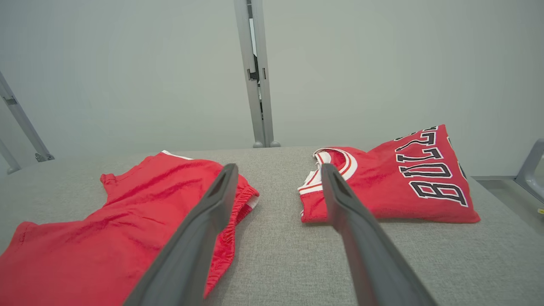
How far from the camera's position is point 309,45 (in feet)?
1.997

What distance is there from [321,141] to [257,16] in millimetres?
436

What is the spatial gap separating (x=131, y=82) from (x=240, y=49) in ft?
1.303

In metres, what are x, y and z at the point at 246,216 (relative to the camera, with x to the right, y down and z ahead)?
(-0.033, 0.087, 0.276)

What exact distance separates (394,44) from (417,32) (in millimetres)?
65

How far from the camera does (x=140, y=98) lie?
2.390 feet

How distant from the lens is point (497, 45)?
0.556 metres

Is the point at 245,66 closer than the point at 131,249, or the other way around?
the point at 131,249

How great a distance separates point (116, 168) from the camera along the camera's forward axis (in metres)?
0.431

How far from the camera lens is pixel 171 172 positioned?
1.202ft

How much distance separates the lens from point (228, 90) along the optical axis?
2.270 feet

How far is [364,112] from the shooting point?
2.243 feet

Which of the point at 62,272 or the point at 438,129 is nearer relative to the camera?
the point at 62,272

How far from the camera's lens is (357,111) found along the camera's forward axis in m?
0.685

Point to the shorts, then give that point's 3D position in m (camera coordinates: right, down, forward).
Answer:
(106, 237), at (-0.208, 0.110, 0.258)

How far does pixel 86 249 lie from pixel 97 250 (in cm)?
1.7

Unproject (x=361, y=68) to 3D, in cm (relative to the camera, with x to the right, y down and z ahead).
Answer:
(26.7, -24.3, 62.4)

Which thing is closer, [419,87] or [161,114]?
[419,87]
